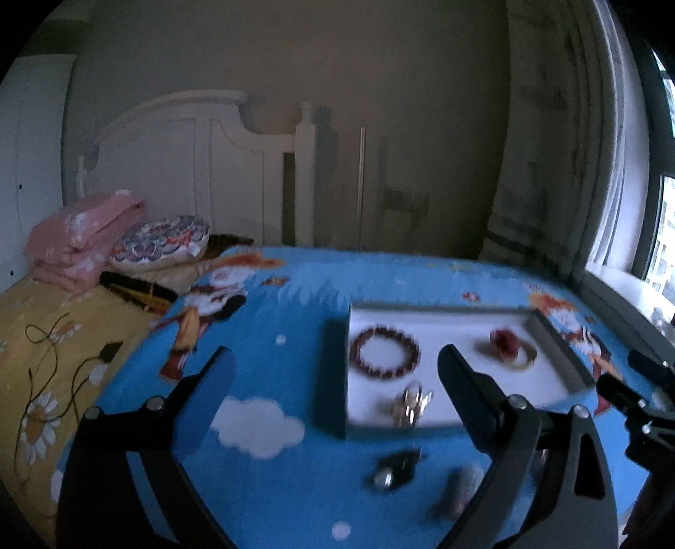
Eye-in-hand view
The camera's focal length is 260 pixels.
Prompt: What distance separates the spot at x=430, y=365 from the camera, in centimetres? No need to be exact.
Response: 26

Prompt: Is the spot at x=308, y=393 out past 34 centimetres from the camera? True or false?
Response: False.

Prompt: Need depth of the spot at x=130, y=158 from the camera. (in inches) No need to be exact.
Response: 35

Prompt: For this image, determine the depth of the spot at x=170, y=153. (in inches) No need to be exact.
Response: 35

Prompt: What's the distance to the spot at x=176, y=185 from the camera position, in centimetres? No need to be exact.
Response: 94

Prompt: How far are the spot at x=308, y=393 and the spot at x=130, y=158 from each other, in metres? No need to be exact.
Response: 1.37

